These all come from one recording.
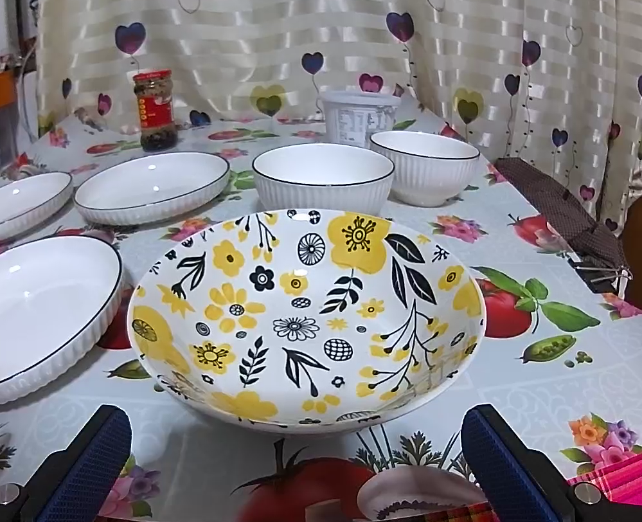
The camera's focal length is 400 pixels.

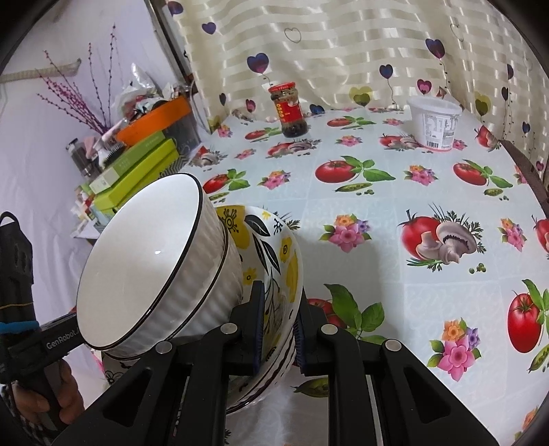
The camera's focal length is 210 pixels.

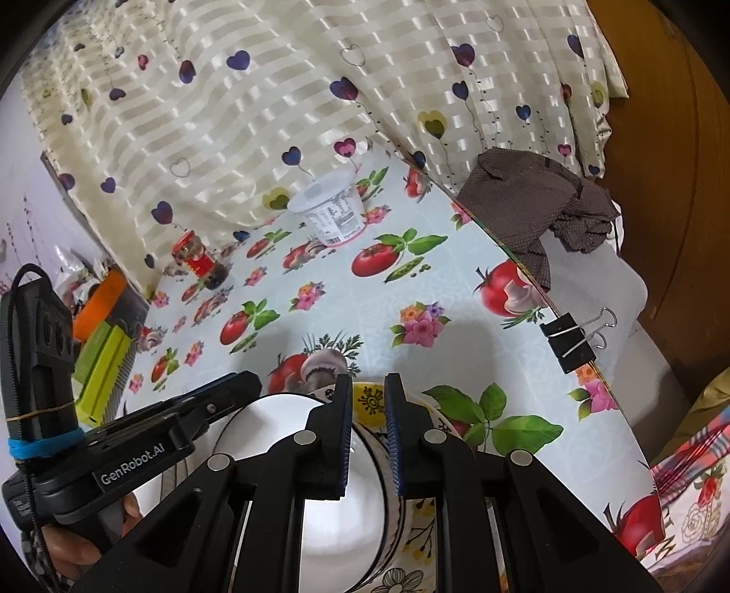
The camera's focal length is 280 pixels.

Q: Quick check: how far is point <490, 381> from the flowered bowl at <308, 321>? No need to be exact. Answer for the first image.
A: 11 centimeters
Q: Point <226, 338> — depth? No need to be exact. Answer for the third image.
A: 41 centimeters
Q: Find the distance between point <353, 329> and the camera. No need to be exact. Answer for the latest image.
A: 31 centimeters
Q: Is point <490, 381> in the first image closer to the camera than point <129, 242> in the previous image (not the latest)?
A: No
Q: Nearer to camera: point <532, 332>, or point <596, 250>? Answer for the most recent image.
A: Point <532, 332>
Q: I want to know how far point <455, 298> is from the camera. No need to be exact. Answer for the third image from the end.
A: 20 centimeters
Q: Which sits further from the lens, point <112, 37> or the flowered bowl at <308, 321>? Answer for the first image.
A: Point <112, 37>
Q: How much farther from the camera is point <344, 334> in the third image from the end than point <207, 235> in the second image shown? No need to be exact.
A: 14 centimeters
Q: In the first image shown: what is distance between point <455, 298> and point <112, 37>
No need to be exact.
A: 78 centimeters
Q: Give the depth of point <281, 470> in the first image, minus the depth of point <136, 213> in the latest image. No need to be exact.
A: -39 centimeters
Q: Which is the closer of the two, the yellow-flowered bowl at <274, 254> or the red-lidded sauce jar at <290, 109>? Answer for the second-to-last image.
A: The yellow-flowered bowl
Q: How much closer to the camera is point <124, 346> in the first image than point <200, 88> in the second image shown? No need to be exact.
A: 26 centimeters
